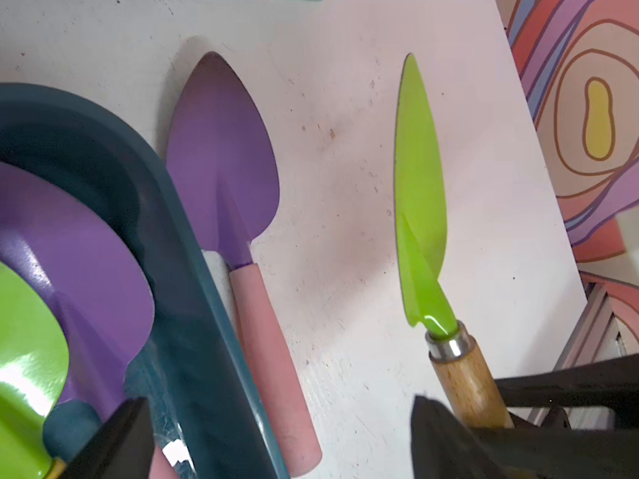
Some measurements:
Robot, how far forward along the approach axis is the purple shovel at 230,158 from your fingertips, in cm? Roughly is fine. 16 centimetres.
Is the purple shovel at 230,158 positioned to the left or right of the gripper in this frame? Left.
